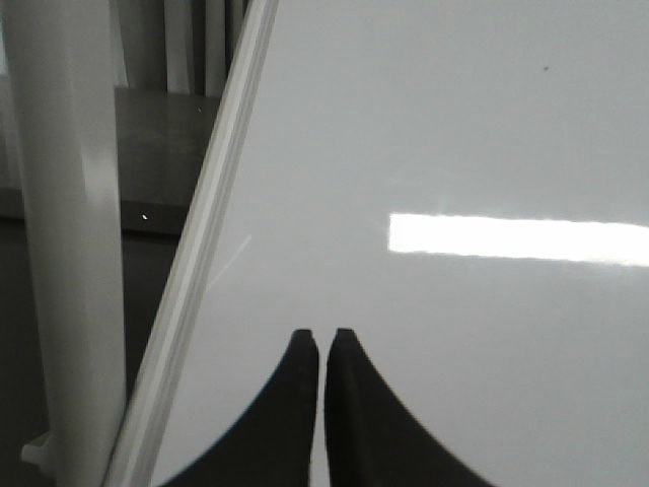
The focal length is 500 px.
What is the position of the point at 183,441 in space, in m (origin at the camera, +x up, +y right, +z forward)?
(-0.101, -0.066, 0.233)

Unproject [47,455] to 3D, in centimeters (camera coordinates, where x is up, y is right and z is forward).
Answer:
(-10.0, -12.0, 21.8)

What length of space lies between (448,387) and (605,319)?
0.09m

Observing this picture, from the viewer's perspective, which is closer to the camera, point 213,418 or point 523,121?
point 213,418

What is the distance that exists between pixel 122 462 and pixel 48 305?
0.09 meters

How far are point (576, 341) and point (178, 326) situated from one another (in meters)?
0.20

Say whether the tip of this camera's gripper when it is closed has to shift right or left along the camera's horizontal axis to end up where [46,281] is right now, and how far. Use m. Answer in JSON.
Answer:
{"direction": "left", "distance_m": 0.093}

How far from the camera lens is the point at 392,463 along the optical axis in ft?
0.22

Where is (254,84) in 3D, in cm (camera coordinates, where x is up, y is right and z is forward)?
(8.6, -4.4, 31.0)

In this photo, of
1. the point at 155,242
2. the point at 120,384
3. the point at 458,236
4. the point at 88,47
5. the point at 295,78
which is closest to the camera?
the point at 88,47

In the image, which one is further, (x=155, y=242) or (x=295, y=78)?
(x=155, y=242)

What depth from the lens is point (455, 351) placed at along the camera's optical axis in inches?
9.86

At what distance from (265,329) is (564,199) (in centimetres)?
18.0

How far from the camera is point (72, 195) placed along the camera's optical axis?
163 millimetres

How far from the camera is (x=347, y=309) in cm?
25.9

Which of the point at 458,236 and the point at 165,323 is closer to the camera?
the point at 165,323

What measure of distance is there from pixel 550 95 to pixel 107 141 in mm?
255

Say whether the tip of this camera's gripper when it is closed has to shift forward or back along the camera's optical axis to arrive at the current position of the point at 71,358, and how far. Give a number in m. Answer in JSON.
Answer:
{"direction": "forward", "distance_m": 0.067}

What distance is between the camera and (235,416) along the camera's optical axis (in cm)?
23.8

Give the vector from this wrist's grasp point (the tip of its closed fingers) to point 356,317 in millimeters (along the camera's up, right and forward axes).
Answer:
(-15, 17, 142)

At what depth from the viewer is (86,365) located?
187mm

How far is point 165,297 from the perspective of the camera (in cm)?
25.5

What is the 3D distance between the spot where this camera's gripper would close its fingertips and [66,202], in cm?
10.3

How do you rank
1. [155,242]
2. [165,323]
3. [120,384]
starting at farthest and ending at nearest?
[155,242] → [165,323] → [120,384]

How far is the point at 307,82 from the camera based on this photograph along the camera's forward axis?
1.027 ft

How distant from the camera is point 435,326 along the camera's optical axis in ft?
0.84

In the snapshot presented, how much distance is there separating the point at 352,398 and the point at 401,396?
172 millimetres
